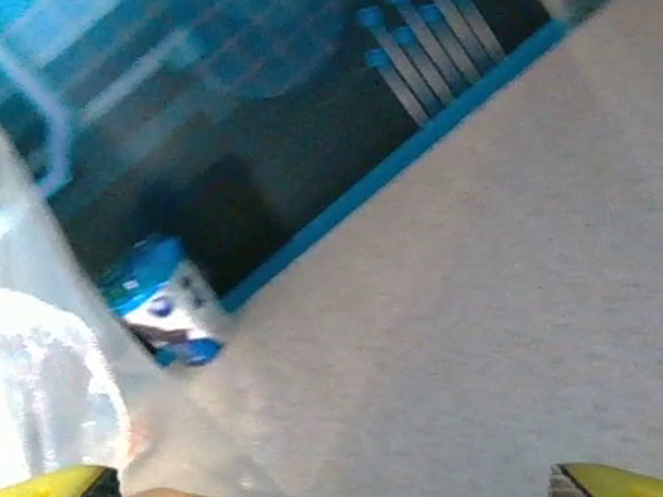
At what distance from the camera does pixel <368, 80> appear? 76.9 centimetres
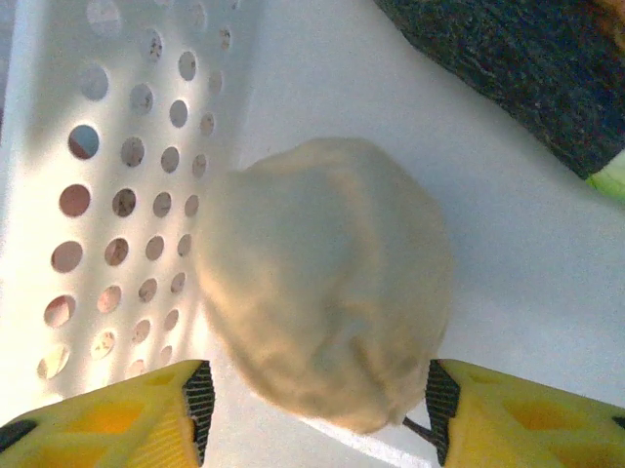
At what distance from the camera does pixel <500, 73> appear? 10.2 centimetres
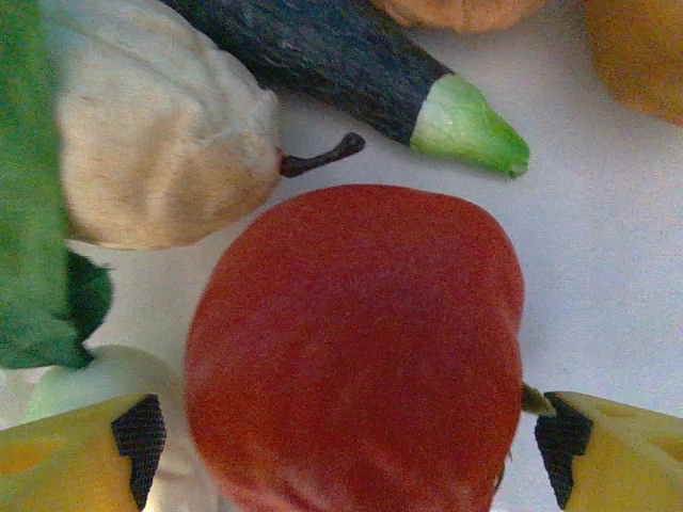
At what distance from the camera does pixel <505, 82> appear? 12.6 centimetres
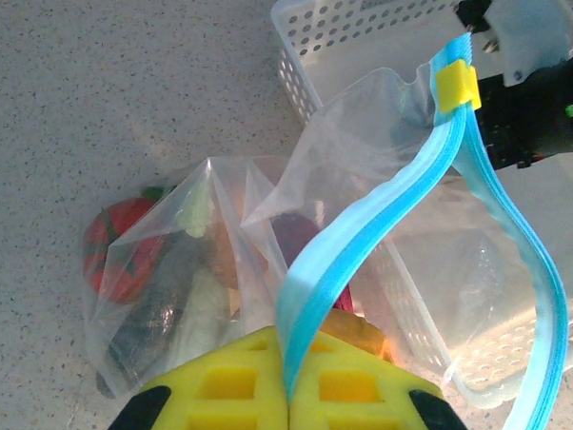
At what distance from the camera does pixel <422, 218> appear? 34.2 centimetres
